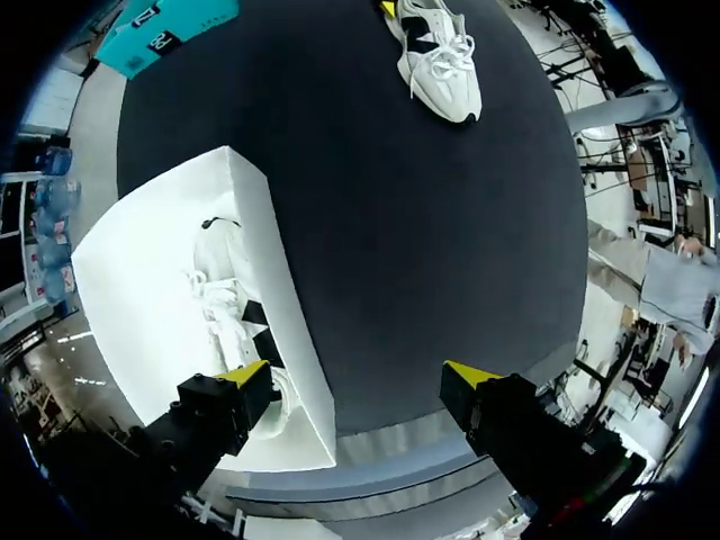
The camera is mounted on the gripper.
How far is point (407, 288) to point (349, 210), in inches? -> 5.5
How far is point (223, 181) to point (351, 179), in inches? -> 6.6
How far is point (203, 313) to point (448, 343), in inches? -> 14.7
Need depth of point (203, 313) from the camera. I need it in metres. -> 0.231
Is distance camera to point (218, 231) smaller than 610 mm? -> Yep.
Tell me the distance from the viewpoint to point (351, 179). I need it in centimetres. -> 30.4
